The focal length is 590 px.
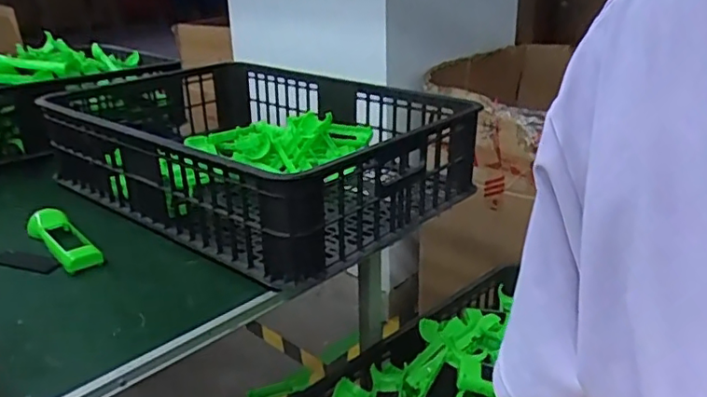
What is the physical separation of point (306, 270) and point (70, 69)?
0.702m

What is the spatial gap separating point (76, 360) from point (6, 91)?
63.7 cm

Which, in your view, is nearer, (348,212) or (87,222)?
(348,212)

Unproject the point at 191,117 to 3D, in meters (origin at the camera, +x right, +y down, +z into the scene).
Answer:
(-0.336, -0.168, 1.233)

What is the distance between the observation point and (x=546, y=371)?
1.102 feet

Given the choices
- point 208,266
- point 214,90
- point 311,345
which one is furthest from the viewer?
point 311,345

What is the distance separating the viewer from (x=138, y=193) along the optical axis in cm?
81.2

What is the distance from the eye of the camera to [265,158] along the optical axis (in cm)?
95.0

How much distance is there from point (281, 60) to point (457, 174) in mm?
990

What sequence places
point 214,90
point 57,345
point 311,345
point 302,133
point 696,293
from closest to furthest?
point 696,293
point 57,345
point 302,133
point 214,90
point 311,345

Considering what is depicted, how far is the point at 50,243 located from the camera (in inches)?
29.25

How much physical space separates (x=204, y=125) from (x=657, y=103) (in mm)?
1149

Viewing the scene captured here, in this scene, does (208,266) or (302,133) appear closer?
(208,266)

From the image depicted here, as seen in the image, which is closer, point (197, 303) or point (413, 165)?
point (197, 303)

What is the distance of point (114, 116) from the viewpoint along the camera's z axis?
3.644ft

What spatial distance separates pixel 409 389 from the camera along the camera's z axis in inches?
32.39

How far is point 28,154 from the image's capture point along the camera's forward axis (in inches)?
40.94

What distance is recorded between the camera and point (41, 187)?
94.1 cm

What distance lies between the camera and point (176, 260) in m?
0.717

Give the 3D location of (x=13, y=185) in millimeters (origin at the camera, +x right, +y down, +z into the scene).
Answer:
(-547, -20, 955)

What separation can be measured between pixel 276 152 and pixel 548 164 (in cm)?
73.6

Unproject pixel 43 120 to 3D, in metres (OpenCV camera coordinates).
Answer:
(-0.483, -0.121, 0.925)

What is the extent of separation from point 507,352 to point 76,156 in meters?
0.747
